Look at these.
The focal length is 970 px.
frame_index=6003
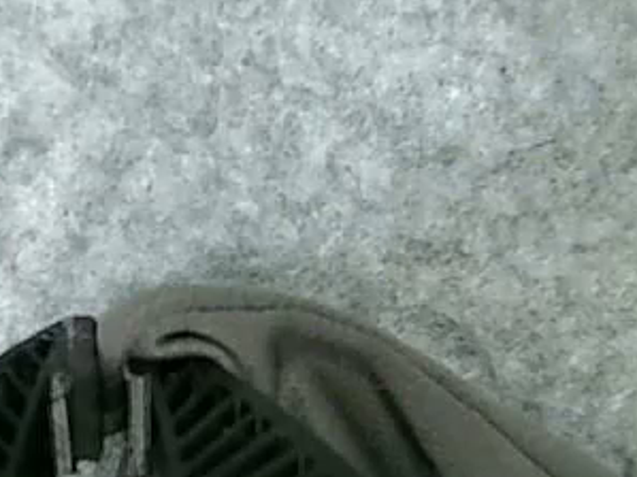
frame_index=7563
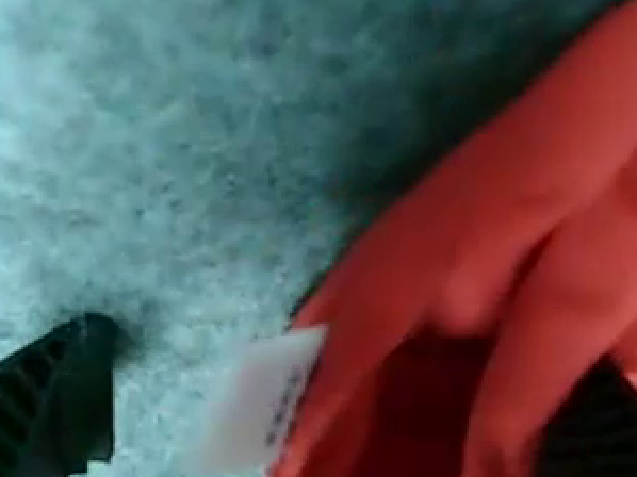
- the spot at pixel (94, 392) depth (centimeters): 11.9
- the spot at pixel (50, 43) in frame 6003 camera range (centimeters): 12.8
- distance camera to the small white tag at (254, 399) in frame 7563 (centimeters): 13.9
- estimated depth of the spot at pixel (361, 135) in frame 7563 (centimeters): 12.3
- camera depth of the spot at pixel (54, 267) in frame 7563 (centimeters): 12.5
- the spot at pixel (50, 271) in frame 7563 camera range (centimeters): 12.5
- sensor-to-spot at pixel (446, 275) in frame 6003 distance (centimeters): 14.3
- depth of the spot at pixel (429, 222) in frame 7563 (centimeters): 12.8
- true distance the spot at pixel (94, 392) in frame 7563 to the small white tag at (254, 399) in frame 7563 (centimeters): 2.8
